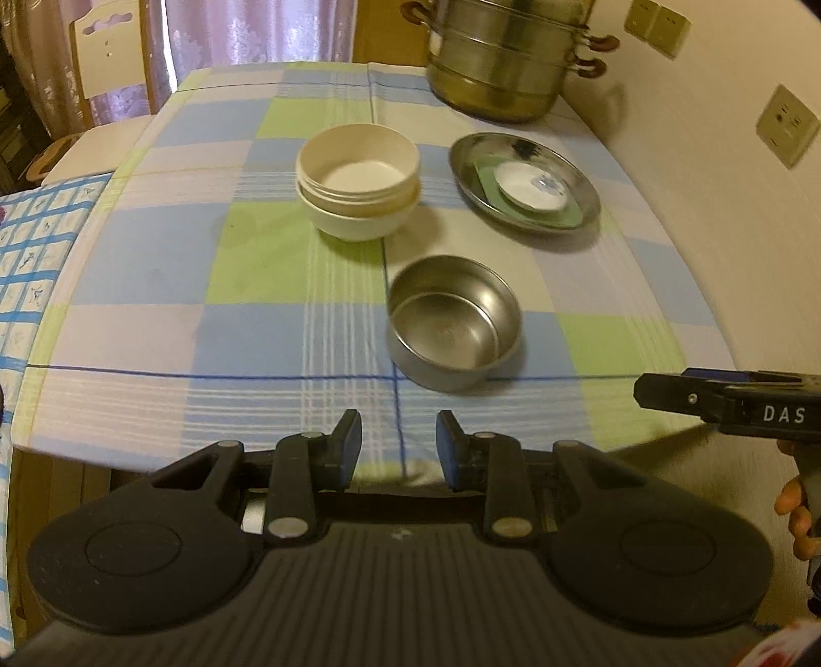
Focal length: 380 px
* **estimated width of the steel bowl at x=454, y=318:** 11.6 centimetres
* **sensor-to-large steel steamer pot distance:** 48.4 centimetres
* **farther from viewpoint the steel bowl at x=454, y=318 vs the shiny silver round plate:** the shiny silver round plate
